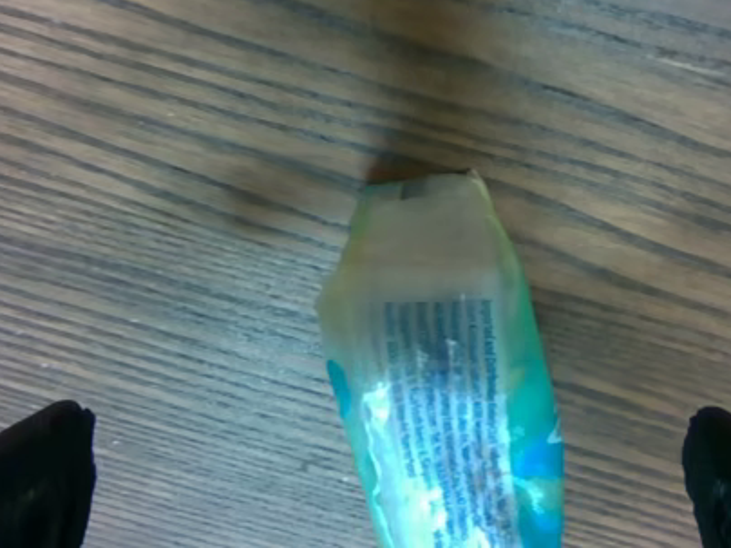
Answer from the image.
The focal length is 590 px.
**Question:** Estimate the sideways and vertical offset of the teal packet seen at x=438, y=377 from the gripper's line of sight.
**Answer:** Right 0.5 centimetres and up 1.6 centimetres

